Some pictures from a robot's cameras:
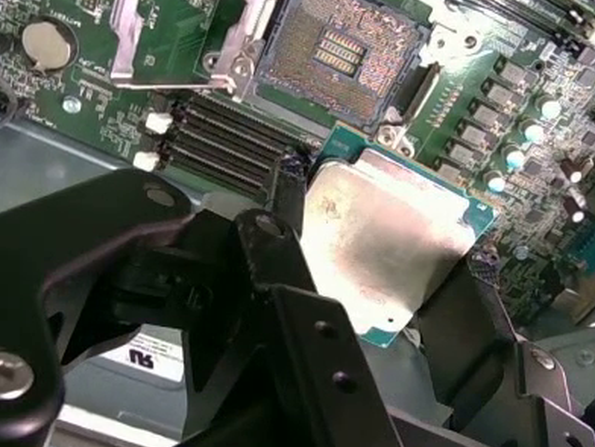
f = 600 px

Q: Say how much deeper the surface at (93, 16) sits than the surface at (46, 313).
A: Approximately 18.8 cm
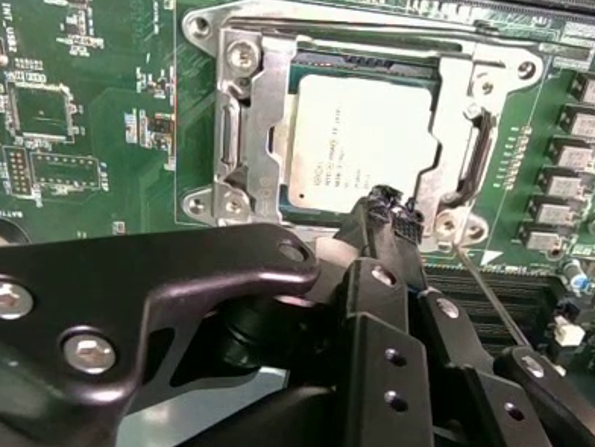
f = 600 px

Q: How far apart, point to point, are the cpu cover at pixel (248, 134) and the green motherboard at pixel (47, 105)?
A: Approximately 5.9 cm
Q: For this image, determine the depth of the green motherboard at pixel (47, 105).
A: Approximately 18.2 cm
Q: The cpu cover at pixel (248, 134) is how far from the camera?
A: Approximately 17.9 cm
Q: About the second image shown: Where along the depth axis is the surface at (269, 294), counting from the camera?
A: Approximately 10.6 cm
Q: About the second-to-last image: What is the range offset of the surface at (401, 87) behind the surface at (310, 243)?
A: Approximately 11.8 cm
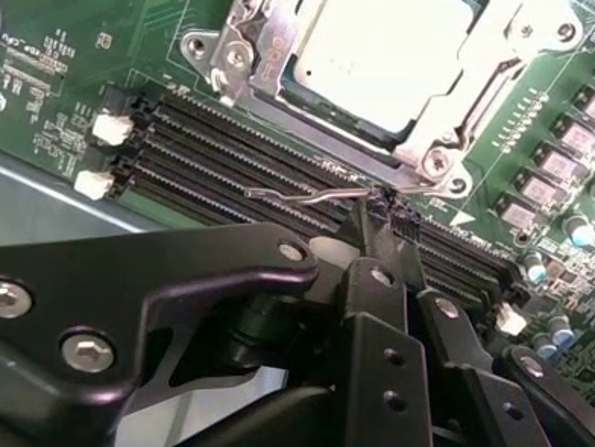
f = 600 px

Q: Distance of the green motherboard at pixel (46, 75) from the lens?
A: Approximately 19.6 cm
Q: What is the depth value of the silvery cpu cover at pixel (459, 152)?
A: Approximately 19.0 cm
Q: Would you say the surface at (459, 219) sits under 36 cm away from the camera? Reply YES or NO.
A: YES
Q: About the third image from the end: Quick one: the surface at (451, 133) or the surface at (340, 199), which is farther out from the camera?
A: The surface at (451, 133)
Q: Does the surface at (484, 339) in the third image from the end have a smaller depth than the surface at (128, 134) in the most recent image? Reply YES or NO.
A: YES
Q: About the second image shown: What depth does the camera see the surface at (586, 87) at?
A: Approximately 17.3 cm
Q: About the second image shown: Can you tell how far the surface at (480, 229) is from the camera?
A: Approximately 20.4 cm
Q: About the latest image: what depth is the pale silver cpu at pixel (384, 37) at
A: Approximately 17.3 cm
